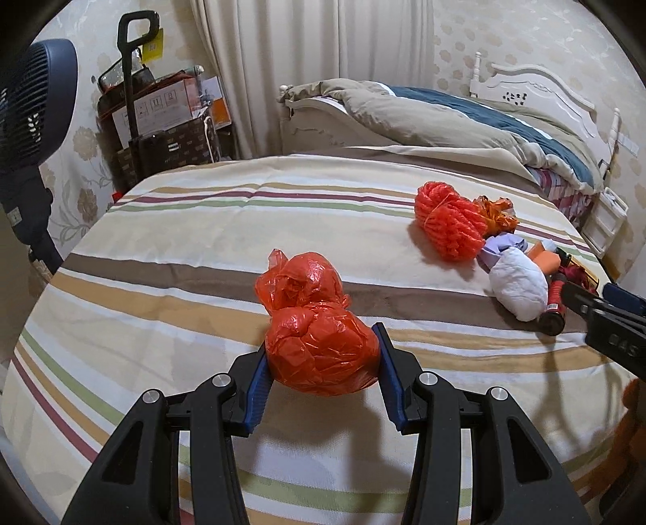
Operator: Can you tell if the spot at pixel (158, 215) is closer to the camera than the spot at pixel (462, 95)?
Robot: yep
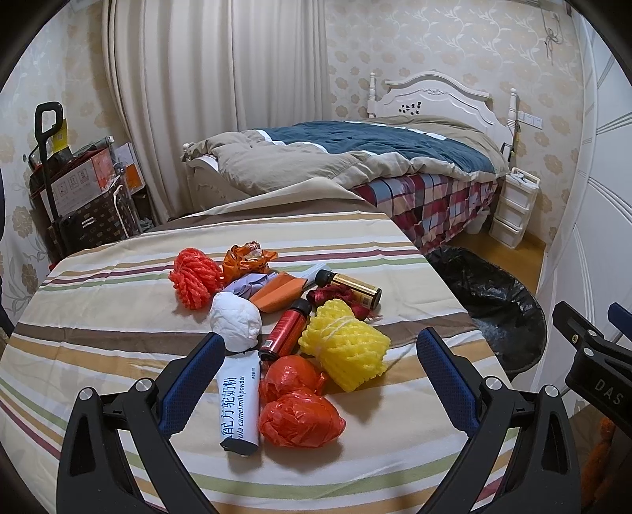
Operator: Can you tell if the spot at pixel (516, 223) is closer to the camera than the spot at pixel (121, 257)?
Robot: nope
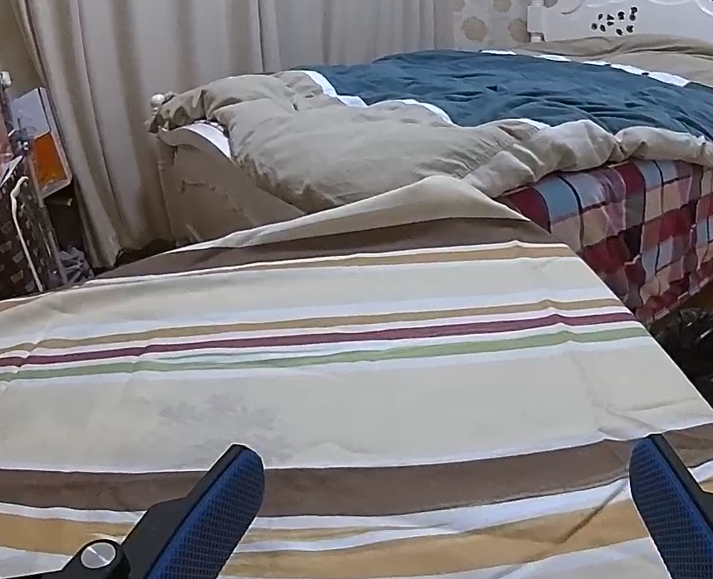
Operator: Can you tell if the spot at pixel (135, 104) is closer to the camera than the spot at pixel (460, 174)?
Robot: nope
